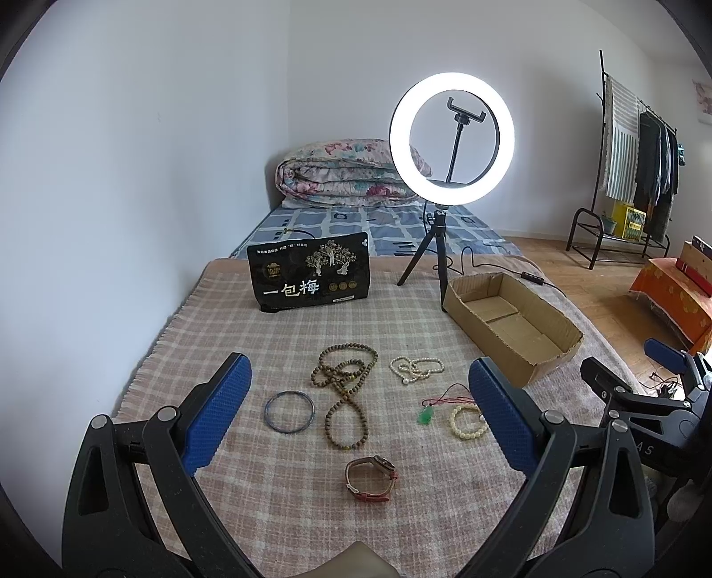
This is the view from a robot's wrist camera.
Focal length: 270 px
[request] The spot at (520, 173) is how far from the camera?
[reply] Roughly 1.649 meters from the viewpoint.
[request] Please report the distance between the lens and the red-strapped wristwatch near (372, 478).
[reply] About 0.259 meters.
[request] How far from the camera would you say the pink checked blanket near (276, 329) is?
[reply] Roughly 0.492 meters from the viewpoint.
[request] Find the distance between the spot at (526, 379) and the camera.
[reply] Close to 0.329 meters.
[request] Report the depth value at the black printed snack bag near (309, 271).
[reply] 0.532 meters from the camera.
